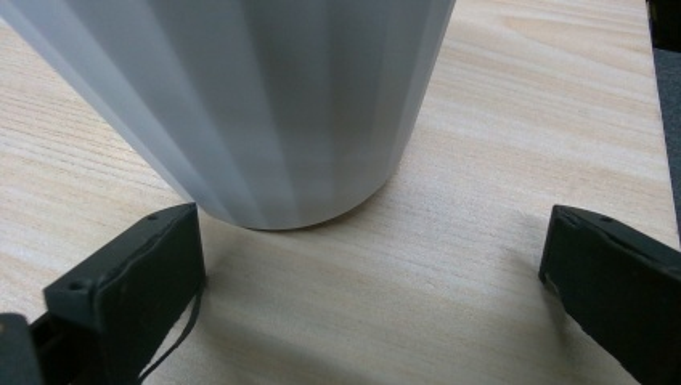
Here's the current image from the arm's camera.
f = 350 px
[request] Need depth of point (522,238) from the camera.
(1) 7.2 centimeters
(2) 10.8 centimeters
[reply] 2
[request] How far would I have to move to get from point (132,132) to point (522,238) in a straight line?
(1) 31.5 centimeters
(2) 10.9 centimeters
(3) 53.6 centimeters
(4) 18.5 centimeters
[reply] 2
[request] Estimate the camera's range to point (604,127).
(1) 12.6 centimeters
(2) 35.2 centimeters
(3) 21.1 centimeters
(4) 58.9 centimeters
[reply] 1
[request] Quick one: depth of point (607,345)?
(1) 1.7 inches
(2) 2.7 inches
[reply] 2
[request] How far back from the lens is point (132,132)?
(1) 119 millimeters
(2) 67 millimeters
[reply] 2
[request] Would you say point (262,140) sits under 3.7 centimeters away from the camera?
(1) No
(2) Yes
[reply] 1
